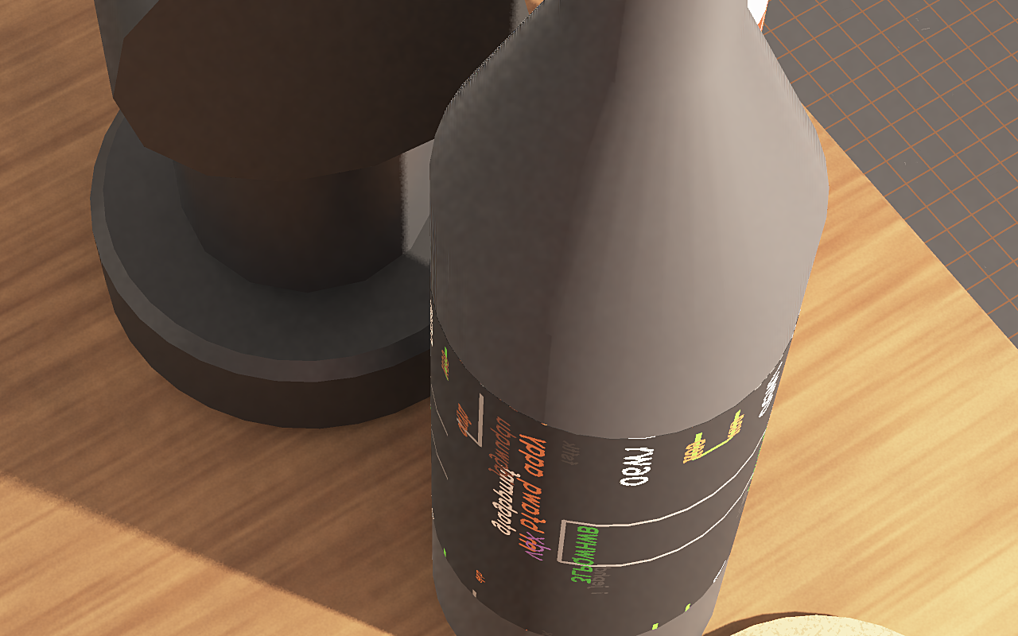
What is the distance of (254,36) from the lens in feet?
1.509

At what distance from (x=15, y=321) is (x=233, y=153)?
0.149 meters

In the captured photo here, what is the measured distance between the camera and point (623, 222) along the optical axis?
39.0cm

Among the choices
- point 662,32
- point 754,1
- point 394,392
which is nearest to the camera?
point 662,32

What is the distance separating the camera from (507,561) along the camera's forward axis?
1.660 ft

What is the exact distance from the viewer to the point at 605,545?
0.484 metres

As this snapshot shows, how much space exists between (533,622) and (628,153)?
0.180 m

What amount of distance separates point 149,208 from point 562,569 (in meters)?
0.169

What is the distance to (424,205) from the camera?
588 mm

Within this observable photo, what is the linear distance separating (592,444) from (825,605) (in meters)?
0.164

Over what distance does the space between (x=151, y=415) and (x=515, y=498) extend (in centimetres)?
16.3

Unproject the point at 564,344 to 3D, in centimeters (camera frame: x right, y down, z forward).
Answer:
(1.0, 0.5, 40.9)

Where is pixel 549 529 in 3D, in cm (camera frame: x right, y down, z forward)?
(0.9, 4.6, 48.1)

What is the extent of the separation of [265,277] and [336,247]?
2.4 cm

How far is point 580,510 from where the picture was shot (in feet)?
1.539

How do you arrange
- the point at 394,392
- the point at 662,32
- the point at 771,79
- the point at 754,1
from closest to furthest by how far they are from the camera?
1. the point at 662,32
2. the point at 771,79
3. the point at 754,1
4. the point at 394,392

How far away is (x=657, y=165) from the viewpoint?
38.2 centimetres

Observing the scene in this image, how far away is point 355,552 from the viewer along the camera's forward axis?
1.926ft

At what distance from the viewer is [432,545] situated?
58.9 centimetres

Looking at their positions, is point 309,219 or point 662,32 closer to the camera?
point 662,32

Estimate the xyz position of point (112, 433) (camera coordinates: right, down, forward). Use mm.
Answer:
(-107, 31, 602)

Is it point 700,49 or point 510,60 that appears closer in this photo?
point 700,49

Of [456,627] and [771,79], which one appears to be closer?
[771,79]
